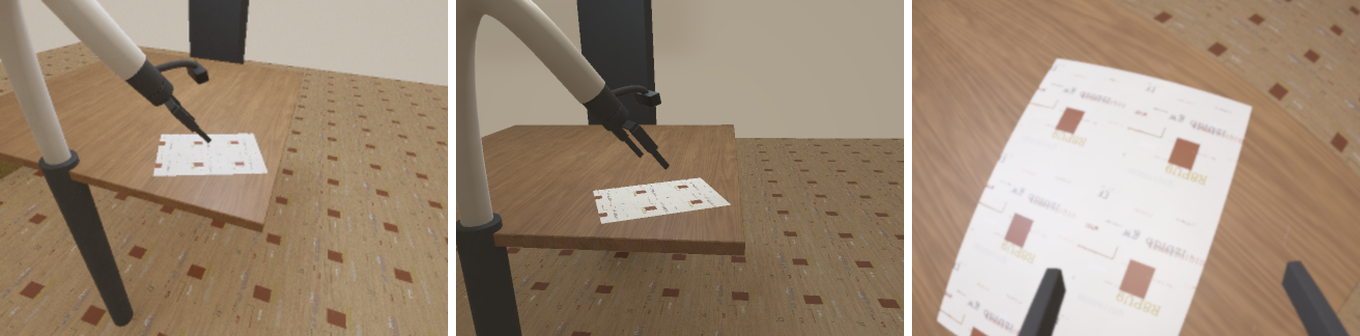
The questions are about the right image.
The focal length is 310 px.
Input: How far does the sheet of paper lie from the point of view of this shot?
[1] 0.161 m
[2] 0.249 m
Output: 2
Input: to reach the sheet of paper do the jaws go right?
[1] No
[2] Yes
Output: 1
